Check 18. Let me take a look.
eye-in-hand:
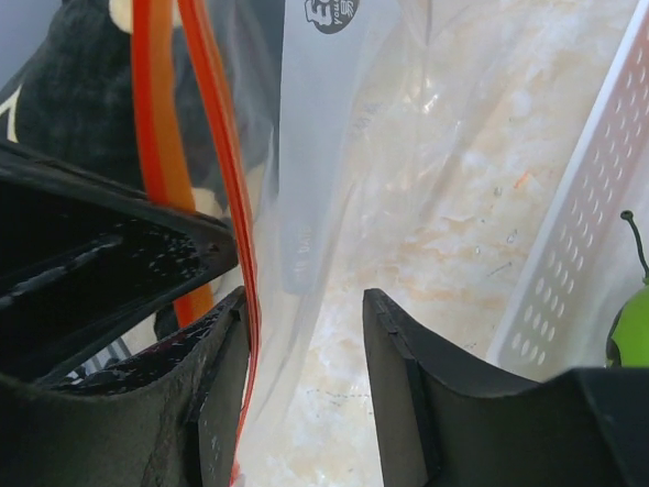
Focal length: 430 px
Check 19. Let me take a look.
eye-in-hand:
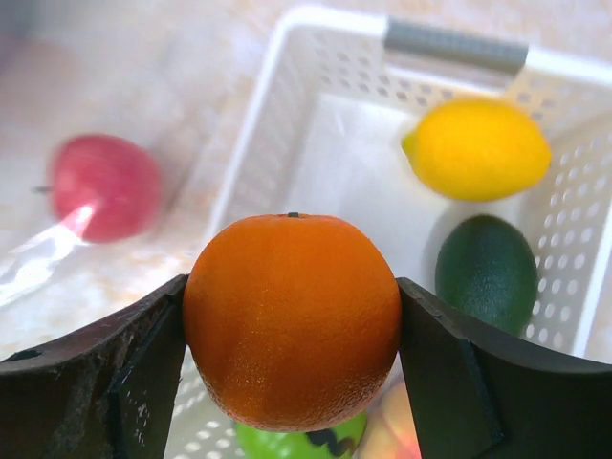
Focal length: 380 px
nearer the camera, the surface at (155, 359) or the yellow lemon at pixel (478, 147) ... surface at (155, 359)
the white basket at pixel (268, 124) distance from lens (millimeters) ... 243
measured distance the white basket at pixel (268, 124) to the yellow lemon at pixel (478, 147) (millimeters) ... 131
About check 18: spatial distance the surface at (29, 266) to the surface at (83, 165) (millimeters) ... 367
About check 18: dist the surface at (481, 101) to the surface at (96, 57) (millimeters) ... 361
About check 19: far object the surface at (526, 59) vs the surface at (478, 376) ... surface at (526, 59)
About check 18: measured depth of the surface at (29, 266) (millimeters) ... 100
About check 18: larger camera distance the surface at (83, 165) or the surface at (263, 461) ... surface at (83, 165)
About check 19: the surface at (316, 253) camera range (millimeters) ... 109
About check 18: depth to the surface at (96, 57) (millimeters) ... 411
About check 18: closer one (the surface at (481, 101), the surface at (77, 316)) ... surface at (77, 316)
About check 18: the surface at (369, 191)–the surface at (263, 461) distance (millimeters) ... 249
